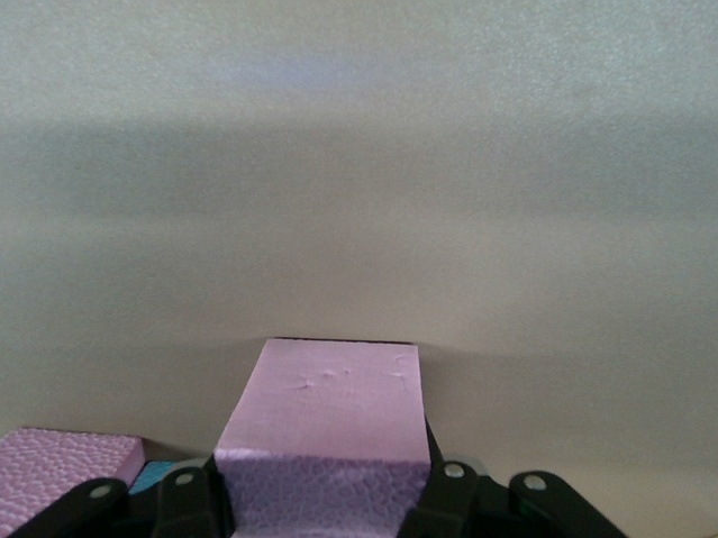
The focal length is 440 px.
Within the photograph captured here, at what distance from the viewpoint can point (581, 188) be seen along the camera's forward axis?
0.485 feet

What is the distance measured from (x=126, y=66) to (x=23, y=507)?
16.3cm

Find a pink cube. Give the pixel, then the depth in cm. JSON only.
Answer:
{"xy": [327, 430], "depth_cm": 12.3}

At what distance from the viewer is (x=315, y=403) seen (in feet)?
0.441

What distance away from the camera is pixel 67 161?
0.154 meters

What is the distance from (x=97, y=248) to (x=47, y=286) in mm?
29

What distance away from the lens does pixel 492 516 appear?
102 millimetres

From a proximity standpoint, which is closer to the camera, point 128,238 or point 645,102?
point 645,102

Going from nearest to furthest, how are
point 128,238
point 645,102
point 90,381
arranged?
point 645,102 → point 128,238 → point 90,381

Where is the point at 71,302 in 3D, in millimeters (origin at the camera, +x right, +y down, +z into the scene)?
(-116, 14, 175)

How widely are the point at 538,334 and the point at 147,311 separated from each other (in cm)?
15.5

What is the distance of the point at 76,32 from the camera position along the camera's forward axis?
140 millimetres

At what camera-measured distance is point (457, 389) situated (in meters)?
0.179

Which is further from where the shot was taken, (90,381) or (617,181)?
(90,381)

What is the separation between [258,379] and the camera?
0.483 ft

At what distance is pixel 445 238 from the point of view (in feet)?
0.512

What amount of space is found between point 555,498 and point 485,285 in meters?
0.078

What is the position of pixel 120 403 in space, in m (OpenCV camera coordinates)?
(-0.105, 0.060, 0.191)
